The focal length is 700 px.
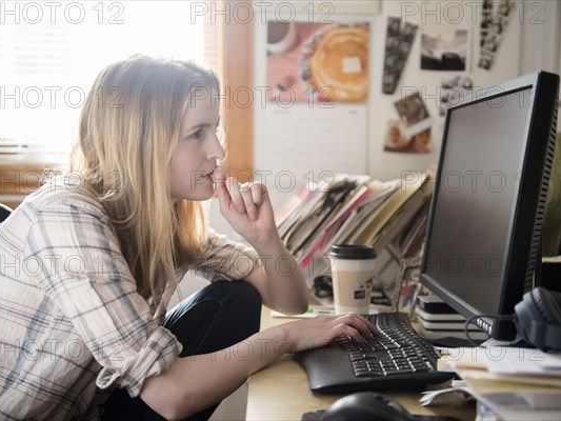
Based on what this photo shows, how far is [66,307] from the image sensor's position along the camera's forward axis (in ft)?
3.46

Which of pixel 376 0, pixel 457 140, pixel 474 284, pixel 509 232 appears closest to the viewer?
pixel 509 232

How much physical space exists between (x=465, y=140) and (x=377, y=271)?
0.80 meters

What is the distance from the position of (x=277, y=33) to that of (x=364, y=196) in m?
0.64

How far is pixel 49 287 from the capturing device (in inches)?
42.6

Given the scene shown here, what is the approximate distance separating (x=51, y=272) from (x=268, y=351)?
36 cm

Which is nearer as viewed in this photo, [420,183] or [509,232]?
[509,232]

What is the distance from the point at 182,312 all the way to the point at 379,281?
0.72 m

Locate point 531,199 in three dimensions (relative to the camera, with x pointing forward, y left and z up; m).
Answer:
(0.92, -0.33, 0.01)

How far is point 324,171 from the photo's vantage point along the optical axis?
2121 mm

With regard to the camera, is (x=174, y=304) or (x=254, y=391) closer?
(x=254, y=391)

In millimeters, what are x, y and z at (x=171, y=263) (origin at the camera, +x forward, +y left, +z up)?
(1315, 203, -99)

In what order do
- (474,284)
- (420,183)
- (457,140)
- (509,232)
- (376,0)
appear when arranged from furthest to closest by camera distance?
1. (376,0)
2. (420,183)
3. (457,140)
4. (474,284)
5. (509,232)

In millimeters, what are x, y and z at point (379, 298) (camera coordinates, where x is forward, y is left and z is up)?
(1739, -245, -217)

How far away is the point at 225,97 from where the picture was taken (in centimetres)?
210

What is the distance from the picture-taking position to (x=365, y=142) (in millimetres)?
2111

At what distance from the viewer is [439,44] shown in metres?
2.07

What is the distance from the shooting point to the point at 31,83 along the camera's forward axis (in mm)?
2151

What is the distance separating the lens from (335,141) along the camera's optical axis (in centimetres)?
211

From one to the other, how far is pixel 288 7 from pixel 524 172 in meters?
1.31

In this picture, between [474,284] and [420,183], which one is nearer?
[474,284]

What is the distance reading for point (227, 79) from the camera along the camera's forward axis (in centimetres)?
209

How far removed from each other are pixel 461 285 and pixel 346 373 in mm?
294
